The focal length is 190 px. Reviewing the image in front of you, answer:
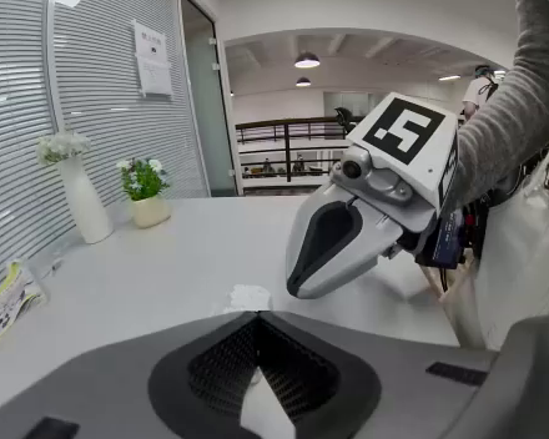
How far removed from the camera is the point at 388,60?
312.6cm

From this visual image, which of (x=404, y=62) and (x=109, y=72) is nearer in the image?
(x=109, y=72)

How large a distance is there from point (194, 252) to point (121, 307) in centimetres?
16.7

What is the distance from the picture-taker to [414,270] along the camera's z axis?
27.0cm

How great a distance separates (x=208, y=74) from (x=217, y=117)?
1.935 ft

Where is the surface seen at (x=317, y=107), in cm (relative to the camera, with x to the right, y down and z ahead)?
(103.8, -259.1, 396.2)

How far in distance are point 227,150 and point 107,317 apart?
2.480m

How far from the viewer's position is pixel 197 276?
0.297m

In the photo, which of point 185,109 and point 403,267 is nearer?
point 403,267

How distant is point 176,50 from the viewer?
106.9cm

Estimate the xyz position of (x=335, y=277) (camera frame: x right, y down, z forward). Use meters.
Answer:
(0.048, 0.045, 0.142)

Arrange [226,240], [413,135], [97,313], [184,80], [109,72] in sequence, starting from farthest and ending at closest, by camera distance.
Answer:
[184,80], [109,72], [226,240], [97,313], [413,135]

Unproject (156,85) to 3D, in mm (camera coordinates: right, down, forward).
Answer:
(-756, -884, 927)

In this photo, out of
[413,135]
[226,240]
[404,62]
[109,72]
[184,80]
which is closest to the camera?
[413,135]

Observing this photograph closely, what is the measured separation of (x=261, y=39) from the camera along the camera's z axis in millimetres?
2017

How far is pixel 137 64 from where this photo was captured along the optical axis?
73.4cm

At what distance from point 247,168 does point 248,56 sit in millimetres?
2707

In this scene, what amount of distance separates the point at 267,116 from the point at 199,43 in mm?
2423

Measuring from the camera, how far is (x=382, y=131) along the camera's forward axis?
139 millimetres

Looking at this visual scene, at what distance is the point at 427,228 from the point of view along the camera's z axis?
0.435ft

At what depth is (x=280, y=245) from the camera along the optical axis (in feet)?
1.186

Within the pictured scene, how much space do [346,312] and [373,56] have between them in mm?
5258

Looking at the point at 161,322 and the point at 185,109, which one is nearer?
the point at 161,322
